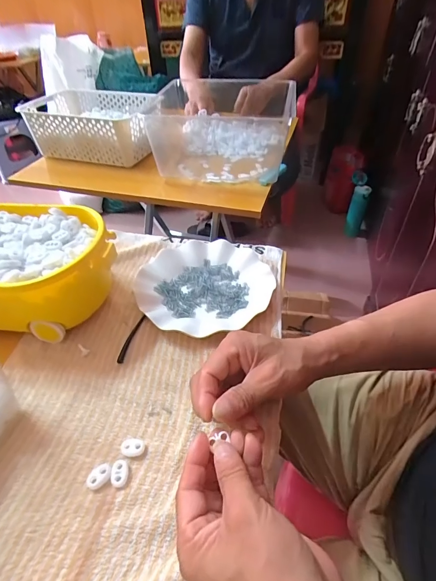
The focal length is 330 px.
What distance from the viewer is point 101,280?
0.403 metres

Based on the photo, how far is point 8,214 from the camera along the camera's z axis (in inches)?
17.90

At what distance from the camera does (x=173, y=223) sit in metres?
1.454

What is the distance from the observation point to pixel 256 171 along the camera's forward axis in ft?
2.495

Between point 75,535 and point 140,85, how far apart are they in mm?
1431

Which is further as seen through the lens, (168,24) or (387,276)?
(168,24)

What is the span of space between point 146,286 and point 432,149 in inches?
24.68

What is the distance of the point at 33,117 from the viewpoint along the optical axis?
76.9 cm

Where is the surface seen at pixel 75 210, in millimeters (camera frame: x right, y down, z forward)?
(-193, -108, 450)

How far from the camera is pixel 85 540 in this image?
0.893 ft

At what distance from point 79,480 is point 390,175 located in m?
1.416

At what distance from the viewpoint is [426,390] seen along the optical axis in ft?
1.320

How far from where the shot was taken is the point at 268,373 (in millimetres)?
287

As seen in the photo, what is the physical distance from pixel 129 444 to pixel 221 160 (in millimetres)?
681

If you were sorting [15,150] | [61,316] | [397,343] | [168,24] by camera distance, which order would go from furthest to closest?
[15,150], [168,24], [61,316], [397,343]

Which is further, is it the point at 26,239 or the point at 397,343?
the point at 26,239

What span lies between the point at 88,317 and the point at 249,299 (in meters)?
0.210

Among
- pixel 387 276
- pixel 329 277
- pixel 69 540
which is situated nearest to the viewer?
pixel 69 540

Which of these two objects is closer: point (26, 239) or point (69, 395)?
point (69, 395)

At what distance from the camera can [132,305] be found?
0.448 metres

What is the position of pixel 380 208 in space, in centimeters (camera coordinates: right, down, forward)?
(71.8, -36.1, 146.8)

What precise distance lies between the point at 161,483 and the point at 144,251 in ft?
1.126

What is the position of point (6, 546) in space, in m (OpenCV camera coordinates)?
(-0.172, 0.208, 0.271)
